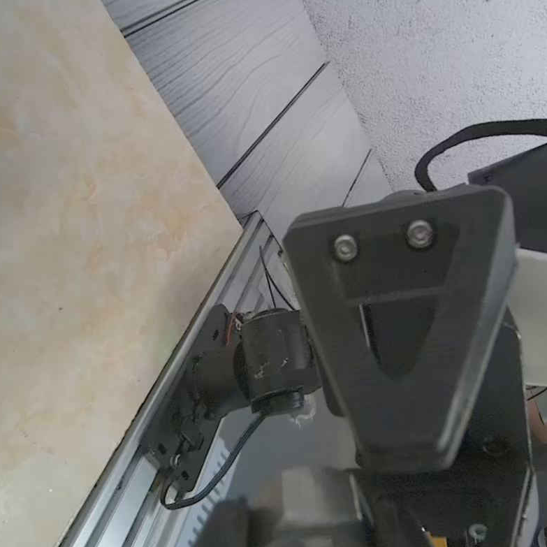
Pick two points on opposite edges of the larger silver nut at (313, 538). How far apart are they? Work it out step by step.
True size ≈ 2.0 cm
Endpoints: (250, 538), (367, 538)
Size in the image = 367 − 250 = 117 px
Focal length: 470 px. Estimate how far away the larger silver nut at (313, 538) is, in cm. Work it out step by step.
Depth = focal length × true size ÷ size in the image = 470 × 2.0 ÷ 117 = 8.0 cm
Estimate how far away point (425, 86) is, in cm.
64.8
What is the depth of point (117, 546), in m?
0.370
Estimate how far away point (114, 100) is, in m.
0.541
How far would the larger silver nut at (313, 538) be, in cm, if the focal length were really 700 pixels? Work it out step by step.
Depth = focal length × true size ÷ size in the image = 700 × 2.0 ÷ 117 = 12.0 cm
